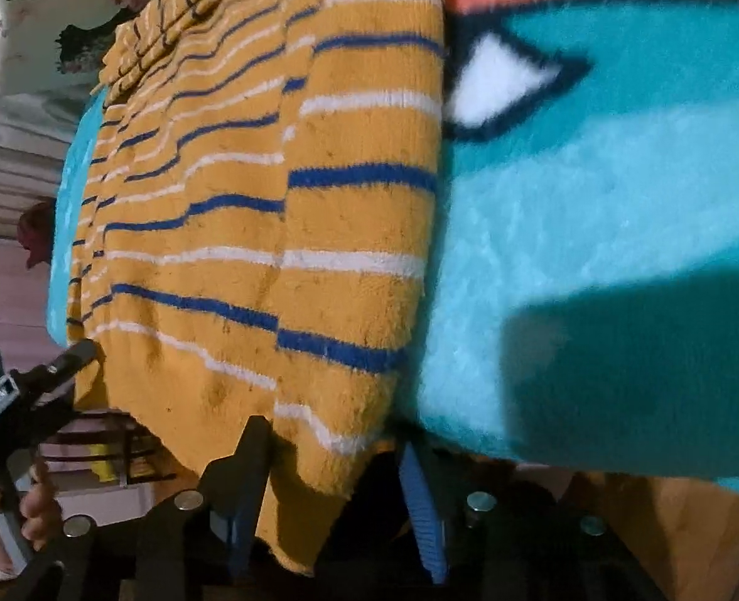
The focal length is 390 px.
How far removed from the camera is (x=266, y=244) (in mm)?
132

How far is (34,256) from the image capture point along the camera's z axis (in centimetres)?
110.5

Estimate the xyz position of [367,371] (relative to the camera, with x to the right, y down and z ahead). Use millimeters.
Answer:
(0, 17, 92)

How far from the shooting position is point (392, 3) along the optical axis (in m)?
0.088

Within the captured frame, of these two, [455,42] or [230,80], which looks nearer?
[455,42]

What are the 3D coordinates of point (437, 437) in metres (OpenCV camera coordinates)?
(0.019, 0.037, 0.099)

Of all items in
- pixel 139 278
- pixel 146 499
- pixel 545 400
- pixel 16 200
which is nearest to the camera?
pixel 545 400

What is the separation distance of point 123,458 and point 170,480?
1.037 feet

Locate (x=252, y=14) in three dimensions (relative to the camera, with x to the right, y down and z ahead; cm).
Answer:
(-5.8, -15.6, 15.9)

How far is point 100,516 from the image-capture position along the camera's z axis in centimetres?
158.6

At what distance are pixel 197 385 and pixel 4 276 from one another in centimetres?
190.5

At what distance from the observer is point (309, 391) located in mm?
100

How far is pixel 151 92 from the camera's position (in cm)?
23.4

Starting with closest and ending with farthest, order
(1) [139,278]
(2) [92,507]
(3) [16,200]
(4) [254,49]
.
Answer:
(4) [254,49]
(1) [139,278]
(3) [16,200]
(2) [92,507]

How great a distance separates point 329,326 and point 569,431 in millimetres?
64

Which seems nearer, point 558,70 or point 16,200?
point 558,70

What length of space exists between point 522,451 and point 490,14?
0.125 m

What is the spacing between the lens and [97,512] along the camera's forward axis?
1578 mm

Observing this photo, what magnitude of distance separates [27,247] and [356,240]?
66.79 inches

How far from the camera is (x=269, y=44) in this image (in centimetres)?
14.5

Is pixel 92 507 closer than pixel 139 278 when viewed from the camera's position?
No

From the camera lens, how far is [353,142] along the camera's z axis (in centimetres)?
9.4

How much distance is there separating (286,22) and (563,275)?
15.1 cm
